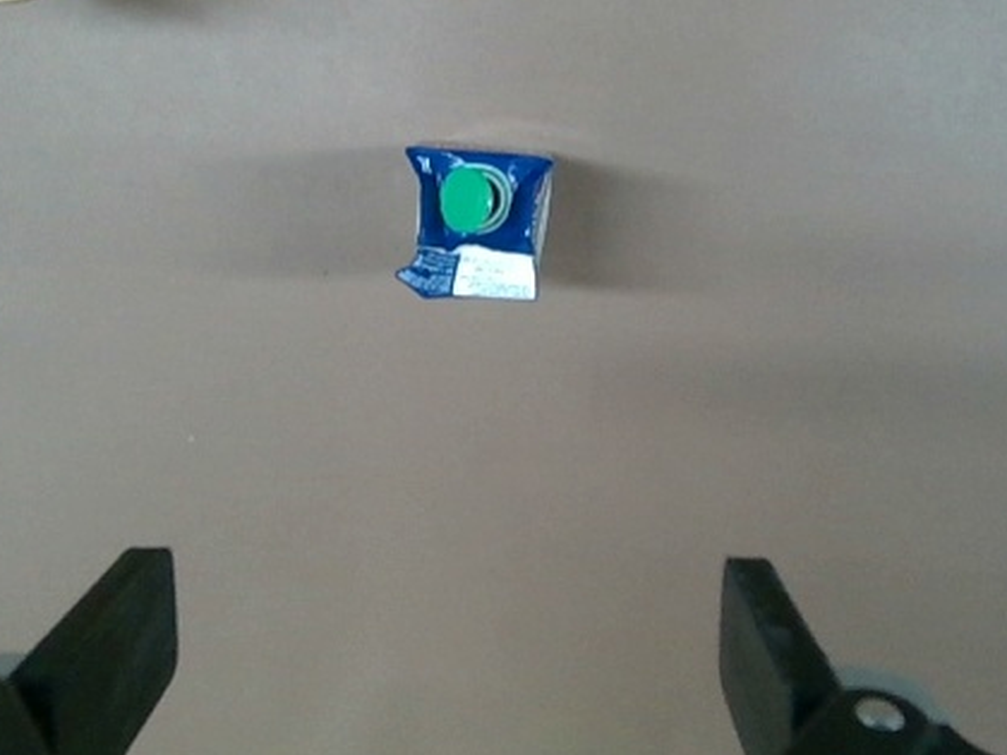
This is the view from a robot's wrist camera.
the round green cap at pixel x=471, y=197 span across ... 0.030 m
